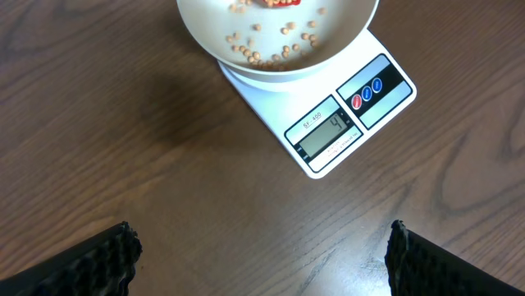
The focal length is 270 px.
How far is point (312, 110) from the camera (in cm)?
28.6
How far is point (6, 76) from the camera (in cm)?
32.9
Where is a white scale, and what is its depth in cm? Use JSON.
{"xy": [323, 111], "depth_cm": 28.6}
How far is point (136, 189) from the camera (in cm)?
30.3
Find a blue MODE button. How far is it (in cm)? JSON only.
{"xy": [376, 82], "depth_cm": 28.9}
